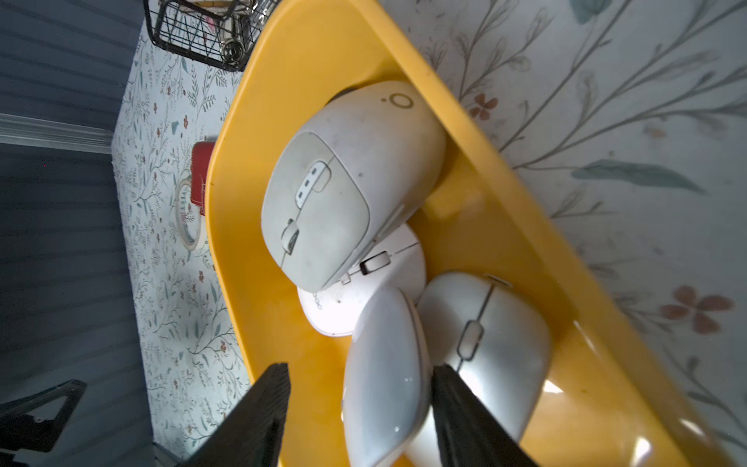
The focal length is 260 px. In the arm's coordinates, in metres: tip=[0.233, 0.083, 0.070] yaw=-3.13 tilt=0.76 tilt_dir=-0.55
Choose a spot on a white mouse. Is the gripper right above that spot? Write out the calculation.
White mouse: at (392, 265)
Where the gripper would land: (437, 317)
Gap right in the picture ≈ -0.015 m
Gap up in the picture ≈ 0.030 m
Picture right, in the arm's axes = (cos(yaw), sin(yaw)) = (cos(-3.13), sin(-3.13)) = (-1.000, -0.012)
Picture up, in the arm's axes = (-sin(yaw), cos(yaw)) = (0.012, -1.000)
Move = gap right × picture right + gap up × picture up = -0.015 × (-1.000, -0.012) + 0.030 × (0.012, -1.000) = (0.015, -0.030) m
New position = tip + move = (0.233, 0.083) + (0.015, -0.030) = (0.248, 0.053) m
Distance to move = √(0.015² + (-0.030)²) = 0.034 m
Lined up (within 0.02 m)? 0.034 ≥ 0.02, so no
